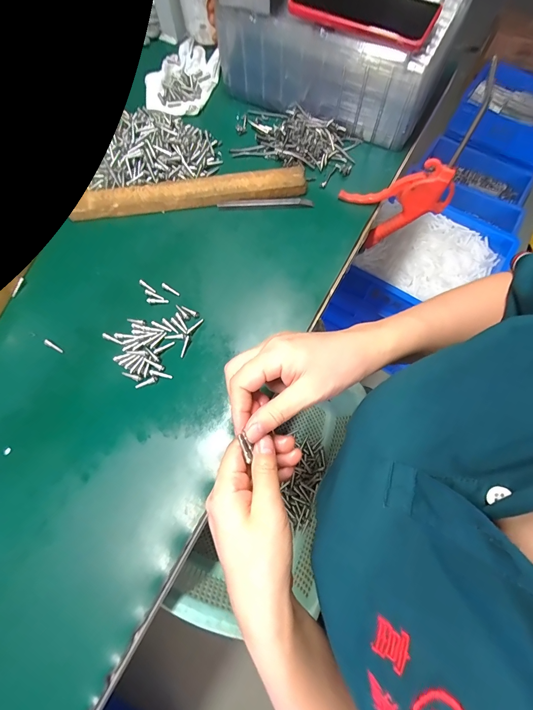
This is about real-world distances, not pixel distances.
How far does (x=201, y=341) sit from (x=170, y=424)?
0.095 metres

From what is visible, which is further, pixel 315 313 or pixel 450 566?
pixel 315 313

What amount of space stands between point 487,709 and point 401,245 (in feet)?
2.533

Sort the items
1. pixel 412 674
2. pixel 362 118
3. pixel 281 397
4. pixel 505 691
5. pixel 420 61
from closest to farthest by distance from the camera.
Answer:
pixel 505 691
pixel 412 674
pixel 281 397
pixel 420 61
pixel 362 118

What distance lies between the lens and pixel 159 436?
33.4 centimetres

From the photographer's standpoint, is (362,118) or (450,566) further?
(362,118)

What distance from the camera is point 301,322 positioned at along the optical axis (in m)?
0.372

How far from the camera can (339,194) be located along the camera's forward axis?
418mm

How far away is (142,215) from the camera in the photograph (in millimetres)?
414

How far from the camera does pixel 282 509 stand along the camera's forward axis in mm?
228

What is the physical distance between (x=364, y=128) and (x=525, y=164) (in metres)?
1.158

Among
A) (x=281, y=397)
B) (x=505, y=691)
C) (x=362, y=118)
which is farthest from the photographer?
(x=362, y=118)

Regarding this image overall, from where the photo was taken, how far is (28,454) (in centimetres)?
32.8

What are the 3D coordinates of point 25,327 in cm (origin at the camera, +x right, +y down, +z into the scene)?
(-27.2, -3.1, 37.0)

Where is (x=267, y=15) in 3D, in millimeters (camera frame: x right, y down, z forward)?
(1, -386, 373)

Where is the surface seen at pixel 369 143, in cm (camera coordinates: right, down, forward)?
(14.1, -28.9, 44.8)

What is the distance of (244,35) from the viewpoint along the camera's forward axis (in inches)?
15.55

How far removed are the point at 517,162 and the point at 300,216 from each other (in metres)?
1.267

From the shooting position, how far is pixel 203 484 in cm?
31.7

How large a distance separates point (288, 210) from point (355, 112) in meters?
0.155

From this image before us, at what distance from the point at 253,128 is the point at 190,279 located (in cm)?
25.4

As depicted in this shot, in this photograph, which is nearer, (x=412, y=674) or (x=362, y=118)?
(x=412, y=674)

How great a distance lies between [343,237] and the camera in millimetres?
406
